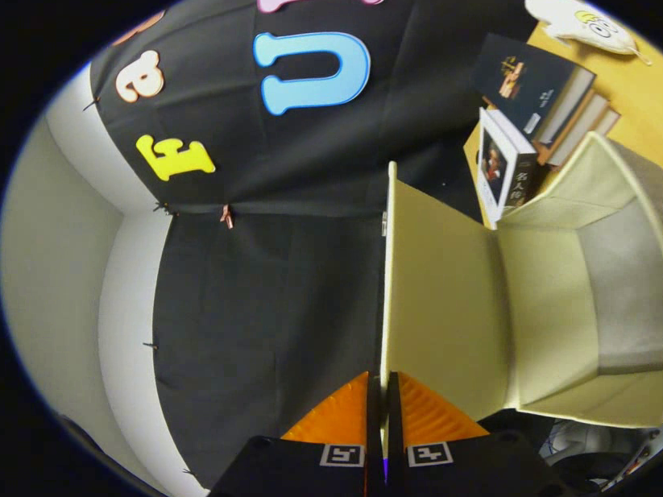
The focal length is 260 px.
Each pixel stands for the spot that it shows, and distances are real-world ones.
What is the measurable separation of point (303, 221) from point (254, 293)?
0.393 metres

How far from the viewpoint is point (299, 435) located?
7.3 centimetres

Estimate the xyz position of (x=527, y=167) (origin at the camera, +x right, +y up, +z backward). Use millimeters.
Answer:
(291, 154, -308)

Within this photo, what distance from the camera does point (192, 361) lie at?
896 millimetres

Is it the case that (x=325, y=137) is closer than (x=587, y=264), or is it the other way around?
(x=587, y=264)

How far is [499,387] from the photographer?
7.52 inches

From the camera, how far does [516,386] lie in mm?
196

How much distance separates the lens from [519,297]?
0.790ft

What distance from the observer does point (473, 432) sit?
6.1cm

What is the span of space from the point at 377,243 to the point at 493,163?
2.184 ft

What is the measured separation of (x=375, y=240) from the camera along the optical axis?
106.4cm

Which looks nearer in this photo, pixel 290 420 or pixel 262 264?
pixel 290 420

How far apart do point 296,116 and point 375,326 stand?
86.5cm

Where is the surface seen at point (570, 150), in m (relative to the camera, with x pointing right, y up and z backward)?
(0.325, 0.175, -0.233)

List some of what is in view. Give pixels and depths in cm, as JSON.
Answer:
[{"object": "storage box lid", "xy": [439, 302], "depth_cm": 18.0}]

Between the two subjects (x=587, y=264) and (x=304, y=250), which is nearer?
(x=587, y=264)

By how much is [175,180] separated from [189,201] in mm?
172

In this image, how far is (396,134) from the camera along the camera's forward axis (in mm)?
754
